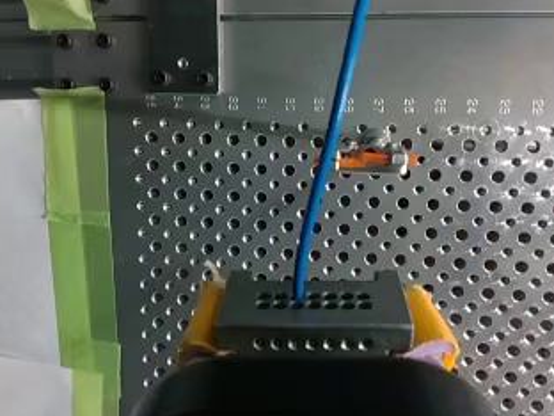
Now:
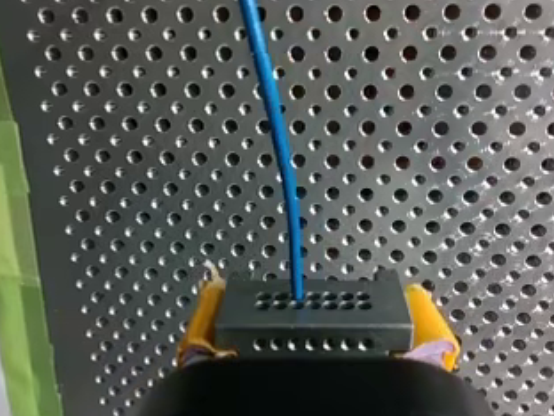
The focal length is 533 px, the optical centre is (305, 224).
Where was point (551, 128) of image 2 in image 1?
[538, 377]
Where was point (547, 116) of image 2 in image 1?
[534, 369]
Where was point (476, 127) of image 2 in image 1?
[479, 372]
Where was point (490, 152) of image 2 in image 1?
[491, 392]
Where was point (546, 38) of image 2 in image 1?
[529, 314]
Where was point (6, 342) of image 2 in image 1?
out of view
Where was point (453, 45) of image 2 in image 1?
[459, 314]
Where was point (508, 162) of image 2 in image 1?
[506, 400]
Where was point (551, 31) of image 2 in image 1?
[533, 310]
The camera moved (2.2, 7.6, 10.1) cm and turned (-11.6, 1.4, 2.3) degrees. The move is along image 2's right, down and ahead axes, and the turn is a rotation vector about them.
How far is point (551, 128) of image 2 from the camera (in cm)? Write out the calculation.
Match in image 1: (538, 377)
Lens distortion: small
Without the rotation = (538, 377) rotated by (11.6, -1.4, -2.3) degrees = (519, 256)
Parallax in y = 256 − 128 = 128 px
Pixels from centre = 256 − 224 = 32 px
Depth = (focal length × move down − pixels from centre × move ahead) / parallax = (533 × 7.6 − 32 × 10.1) / 128 = (4050.8 − 323.2) / 128 = 3727.6 / 128 = 29.1 cm
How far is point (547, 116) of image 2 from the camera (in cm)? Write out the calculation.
Match in image 1: (534, 369)
Lens distortion: small
Without the rotation = (534, 369) rotated by (11.6, -1.4, -2.3) degrees = (515, 248)
Parallax in y = 248 − 116 = 132 px
Pixels from centre = 248 − 224 = 24 px
Depth = (focal length × move down − pixels from centre × move ahead) / parallax = (533 × 7.6 − 24 × 10.1) / 132 = (4050.8 − 242.4) / 132 = 3808.4 / 132 = 28.9 cm
